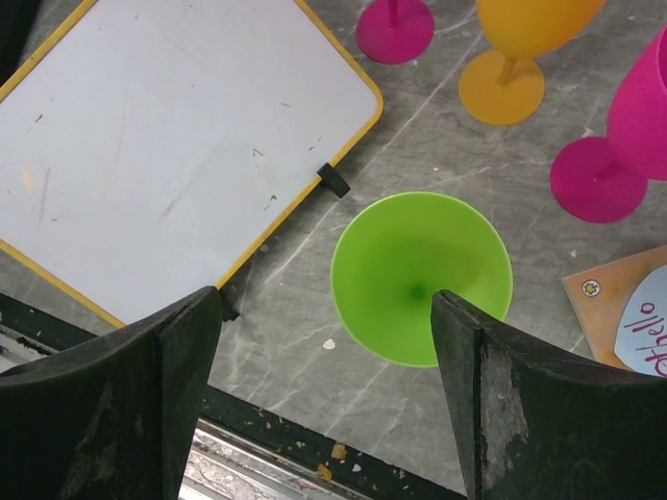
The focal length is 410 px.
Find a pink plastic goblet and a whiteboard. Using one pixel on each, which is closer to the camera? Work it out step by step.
Pink plastic goblet: pixel (394, 28), depth ≈ 39.3 cm
Whiteboard: pixel (172, 129), depth ≈ 31.8 cm
Comparison: 31.8 < 39.3
Closer: whiteboard
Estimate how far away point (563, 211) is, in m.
0.341
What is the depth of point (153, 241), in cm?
33.3
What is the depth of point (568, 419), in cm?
6.3
